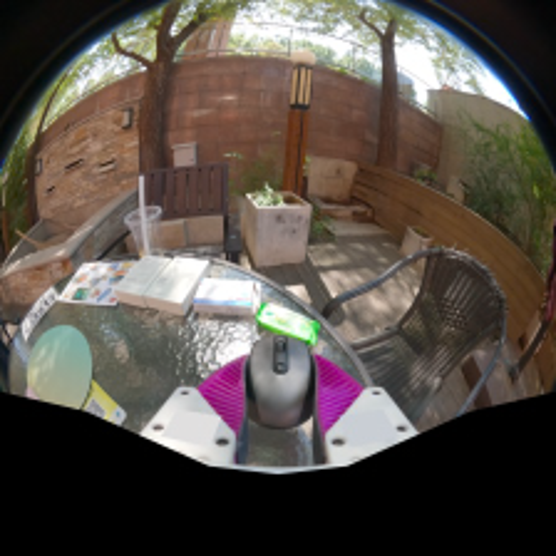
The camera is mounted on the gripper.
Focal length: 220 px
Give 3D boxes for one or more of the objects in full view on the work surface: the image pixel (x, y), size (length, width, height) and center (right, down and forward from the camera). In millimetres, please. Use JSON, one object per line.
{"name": "bright green packet", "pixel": [276, 318], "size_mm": [94, 40, 18], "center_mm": [13, 70, 313]}
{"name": "blue and white book", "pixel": [227, 296], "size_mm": [104, 64, 20], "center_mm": [-82, 33, 351]}

